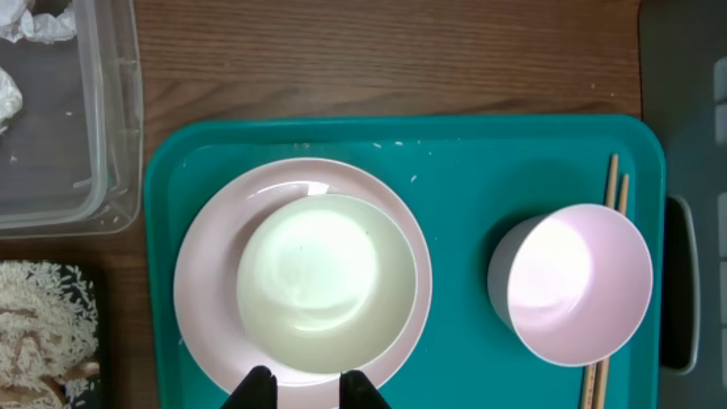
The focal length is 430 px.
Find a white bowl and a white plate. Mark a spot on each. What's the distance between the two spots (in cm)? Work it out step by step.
White bowl: at (326, 269), depth ~ 32.0 cm
White plate: at (283, 181), depth ~ 29.6 cm
Gap in the image plane ~ 7.0 cm
Depth gap = 32.0 - 29.6 = 2.4 cm
Total distance = sqrt(gap in the image plane**2 + depth gap**2) = sqrt(7.0**2 + 2.4**2) = 7.4 cm
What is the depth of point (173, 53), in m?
0.30
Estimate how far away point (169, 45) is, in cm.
29.5
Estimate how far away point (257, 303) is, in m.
0.30
